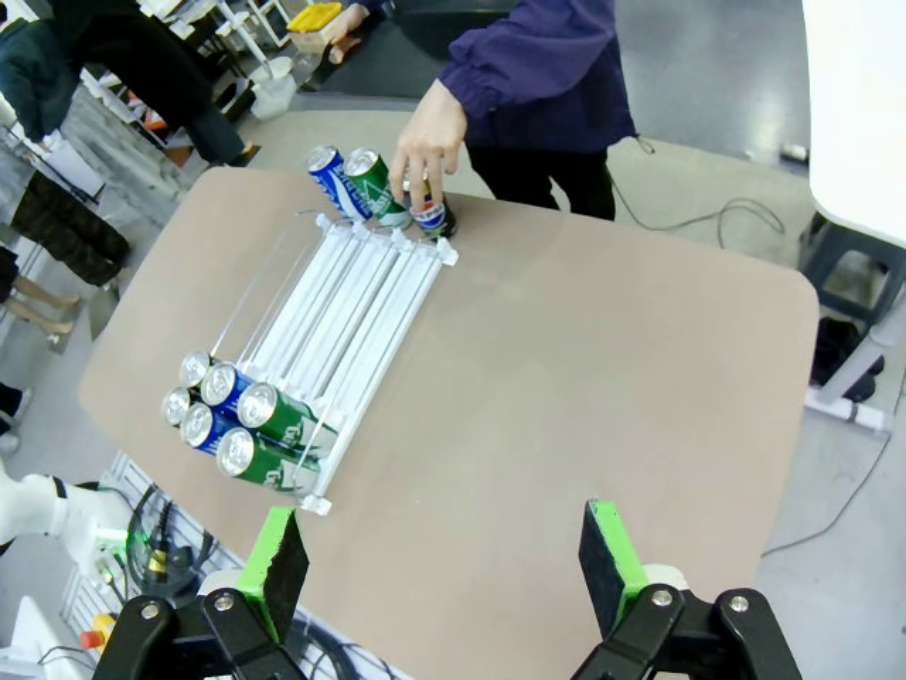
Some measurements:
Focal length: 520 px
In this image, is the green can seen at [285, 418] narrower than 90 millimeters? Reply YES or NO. YES
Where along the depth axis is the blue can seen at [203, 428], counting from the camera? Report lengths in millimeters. 528 millimeters
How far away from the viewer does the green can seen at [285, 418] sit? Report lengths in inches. 20.7 inches
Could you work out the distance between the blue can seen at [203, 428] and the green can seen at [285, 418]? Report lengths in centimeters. 10.4 centimeters
